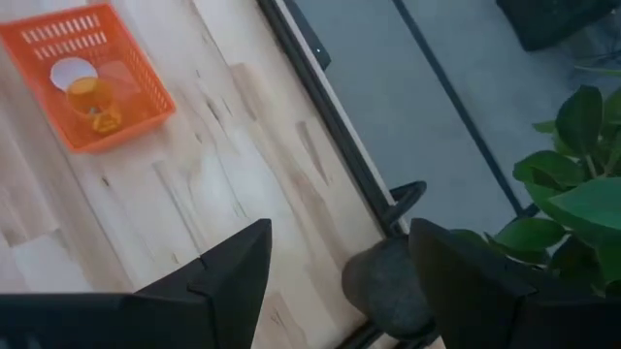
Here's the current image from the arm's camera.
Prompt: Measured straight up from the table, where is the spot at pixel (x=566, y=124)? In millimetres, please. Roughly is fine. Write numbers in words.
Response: Three hundred thirteen millimetres

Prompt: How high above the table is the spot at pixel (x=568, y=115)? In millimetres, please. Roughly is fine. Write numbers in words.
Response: Three hundred fifteen millimetres

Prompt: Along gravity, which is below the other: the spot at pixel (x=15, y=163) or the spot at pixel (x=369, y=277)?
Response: The spot at pixel (x=15, y=163)

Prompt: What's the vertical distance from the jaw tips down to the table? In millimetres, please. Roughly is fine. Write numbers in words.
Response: Three hundred fifteen millimetres

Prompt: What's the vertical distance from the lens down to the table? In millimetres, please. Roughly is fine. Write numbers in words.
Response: Four hundred fourteen millimetres

